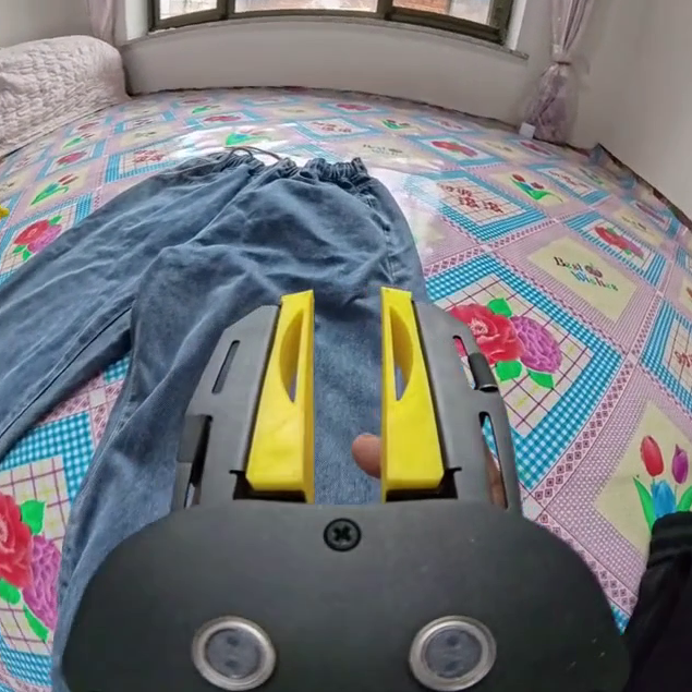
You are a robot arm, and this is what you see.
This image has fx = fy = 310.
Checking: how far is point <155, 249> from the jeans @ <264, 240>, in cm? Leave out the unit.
14.5
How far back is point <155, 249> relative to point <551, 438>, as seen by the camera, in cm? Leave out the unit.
9.9
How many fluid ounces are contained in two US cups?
16 US fluid ounces.
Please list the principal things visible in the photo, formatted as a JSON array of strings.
["blue denim trousers", "patterned floral covering", "black gripper with yellow jaws", "window", "tied curtain", "pale quilted item", "black item at the right edge"]
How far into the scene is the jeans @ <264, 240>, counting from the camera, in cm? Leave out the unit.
34.3
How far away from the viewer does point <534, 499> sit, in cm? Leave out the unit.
20.2
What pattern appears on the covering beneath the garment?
The covering bears a patchwork of checked squares decorated with colourful flowers.
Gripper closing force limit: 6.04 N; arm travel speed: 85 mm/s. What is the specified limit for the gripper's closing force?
The specified closing force limit is 6.04 N.
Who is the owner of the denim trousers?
The owner of the trousers cannot be determined from the photo.
